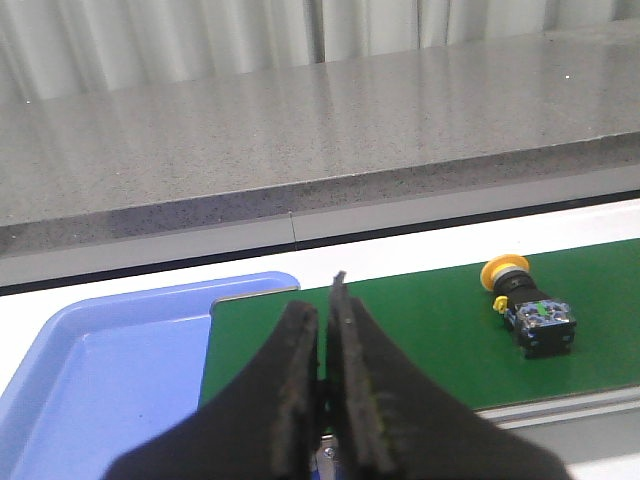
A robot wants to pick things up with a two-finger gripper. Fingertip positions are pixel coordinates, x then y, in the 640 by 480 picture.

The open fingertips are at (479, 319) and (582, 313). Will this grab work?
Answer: Yes

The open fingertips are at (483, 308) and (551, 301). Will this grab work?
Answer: Yes

